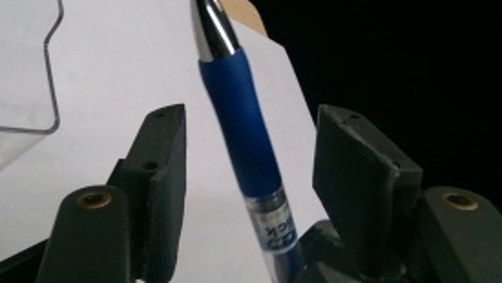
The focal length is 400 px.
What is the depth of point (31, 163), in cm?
23.6
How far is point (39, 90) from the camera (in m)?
0.164
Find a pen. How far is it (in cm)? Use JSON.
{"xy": [223, 62], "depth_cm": 9.1}
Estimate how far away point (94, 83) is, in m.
0.299
